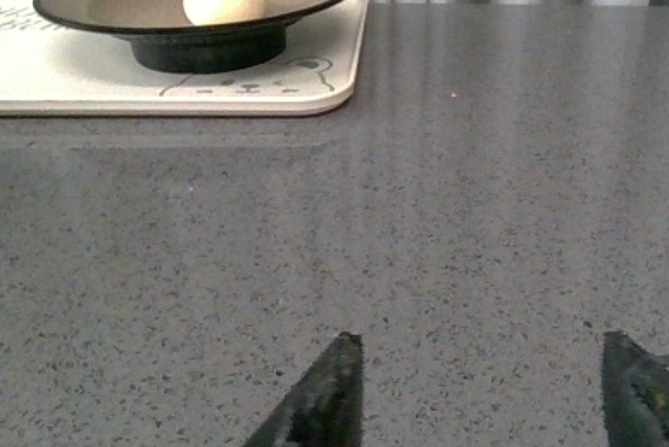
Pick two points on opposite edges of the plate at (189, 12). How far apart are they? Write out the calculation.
Physical size: about 17.9 cm
Edge pixels: (38, 12), (312, 12)
Size in pixels = 312 - 38 = 274 px
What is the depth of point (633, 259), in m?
0.30
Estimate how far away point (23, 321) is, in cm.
26.0
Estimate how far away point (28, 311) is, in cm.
26.5
